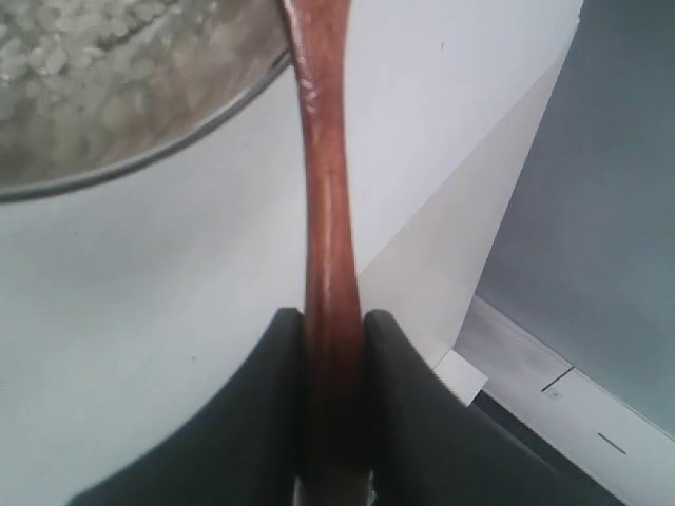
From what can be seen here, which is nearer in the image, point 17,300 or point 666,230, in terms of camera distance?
point 17,300

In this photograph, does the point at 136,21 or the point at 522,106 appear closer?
the point at 136,21

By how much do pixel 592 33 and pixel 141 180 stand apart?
100.5cm

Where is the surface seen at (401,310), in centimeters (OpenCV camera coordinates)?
(9.0, 11.1, 72.3)

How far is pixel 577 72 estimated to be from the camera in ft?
3.37

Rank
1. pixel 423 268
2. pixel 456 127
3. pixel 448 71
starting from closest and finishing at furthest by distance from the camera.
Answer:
pixel 448 71, pixel 456 127, pixel 423 268

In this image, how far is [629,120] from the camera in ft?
3.37

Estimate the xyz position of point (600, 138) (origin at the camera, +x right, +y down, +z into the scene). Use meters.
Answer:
(0.551, -0.193, 1.093)

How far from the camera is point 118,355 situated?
9.82 inches

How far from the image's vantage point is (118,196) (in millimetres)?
194

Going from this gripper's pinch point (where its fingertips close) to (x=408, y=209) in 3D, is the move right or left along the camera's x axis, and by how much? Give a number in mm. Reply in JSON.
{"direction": "right", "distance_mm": 66}

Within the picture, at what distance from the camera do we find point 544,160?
47.72 inches

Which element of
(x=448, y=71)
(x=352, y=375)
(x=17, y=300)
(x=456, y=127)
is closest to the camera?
(x=352, y=375)

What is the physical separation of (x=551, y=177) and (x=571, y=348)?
669 millimetres

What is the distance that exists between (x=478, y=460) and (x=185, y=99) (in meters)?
0.08

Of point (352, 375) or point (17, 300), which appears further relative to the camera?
point (17, 300)

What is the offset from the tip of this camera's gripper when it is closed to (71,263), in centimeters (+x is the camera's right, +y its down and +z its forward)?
(-9.7, -2.0, 7.3)

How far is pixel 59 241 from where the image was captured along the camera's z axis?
18.4 cm

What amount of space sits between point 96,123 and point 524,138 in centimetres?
69.9

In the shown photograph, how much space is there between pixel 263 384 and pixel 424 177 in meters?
0.39

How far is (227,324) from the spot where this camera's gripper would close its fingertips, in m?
0.21

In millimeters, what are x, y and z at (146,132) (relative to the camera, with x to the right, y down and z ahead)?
(-37, -19, 100)

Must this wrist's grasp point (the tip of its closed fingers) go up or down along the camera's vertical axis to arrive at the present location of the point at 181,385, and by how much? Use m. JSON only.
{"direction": "down", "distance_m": 0.061}

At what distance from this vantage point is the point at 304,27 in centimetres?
10.1

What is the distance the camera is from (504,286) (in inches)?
63.23

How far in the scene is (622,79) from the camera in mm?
983

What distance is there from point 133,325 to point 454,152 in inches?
13.02
